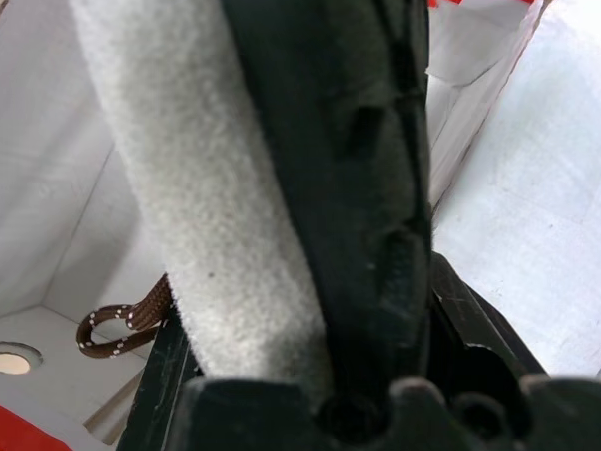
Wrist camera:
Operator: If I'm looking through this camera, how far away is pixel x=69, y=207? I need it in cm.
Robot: 23.5
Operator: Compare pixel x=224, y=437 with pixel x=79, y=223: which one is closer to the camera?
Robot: pixel x=224, y=437
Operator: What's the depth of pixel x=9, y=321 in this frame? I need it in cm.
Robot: 22.7
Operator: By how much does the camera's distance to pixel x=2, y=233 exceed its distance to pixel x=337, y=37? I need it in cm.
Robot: 16.3
